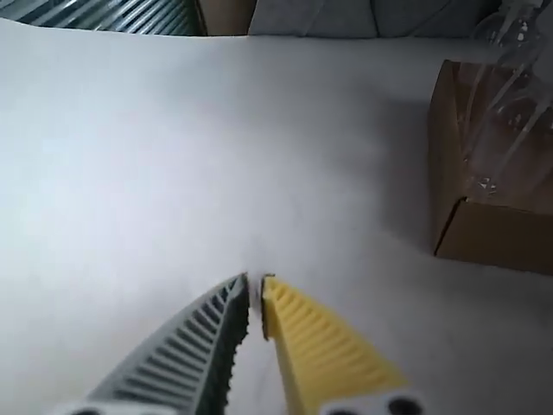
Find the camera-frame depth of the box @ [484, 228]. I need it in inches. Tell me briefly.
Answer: Somewhere near 8.5 inches.
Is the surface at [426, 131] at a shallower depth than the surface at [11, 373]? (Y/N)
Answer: N
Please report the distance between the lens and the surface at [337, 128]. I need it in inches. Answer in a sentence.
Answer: The camera is 12.8 inches from the surface at [337, 128].
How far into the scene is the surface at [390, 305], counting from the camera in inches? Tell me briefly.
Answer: 8.5 inches or so.
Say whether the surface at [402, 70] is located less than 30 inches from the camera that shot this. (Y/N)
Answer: Y
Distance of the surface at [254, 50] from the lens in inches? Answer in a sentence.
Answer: The depth is 16.4 inches.
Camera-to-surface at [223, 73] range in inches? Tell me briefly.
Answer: Somewhere near 15.3 inches.
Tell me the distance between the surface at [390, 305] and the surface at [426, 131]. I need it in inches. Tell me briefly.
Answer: Somewhere around 6.6 inches.
